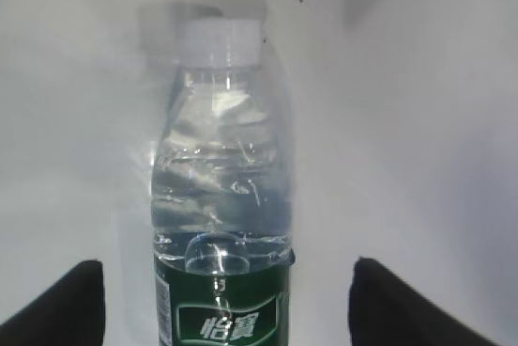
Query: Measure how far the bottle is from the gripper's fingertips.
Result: Approximately 6.0cm
